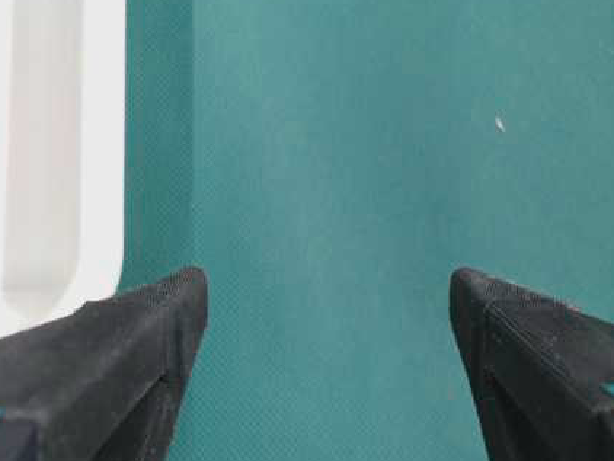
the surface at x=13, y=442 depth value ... 9.0 centimetres
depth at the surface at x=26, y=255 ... 25.2 centimetres
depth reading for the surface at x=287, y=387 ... 24.6 centimetres
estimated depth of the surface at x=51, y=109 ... 26.0 centimetres
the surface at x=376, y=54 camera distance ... 26.8 centimetres
